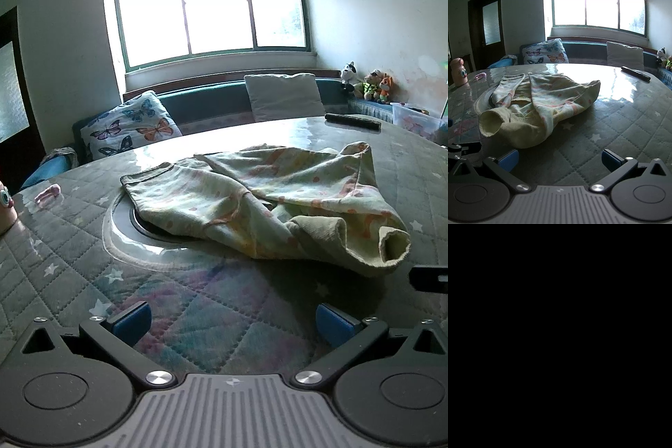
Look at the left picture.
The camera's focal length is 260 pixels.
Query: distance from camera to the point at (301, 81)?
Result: About 174.4cm.
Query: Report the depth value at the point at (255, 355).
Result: About 15.9cm.
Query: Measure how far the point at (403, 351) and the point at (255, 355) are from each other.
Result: About 11.8cm.
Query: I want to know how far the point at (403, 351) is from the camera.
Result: About 5.8cm.
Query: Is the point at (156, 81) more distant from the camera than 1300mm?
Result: Yes.
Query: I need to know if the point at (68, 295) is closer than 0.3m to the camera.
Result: Yes.
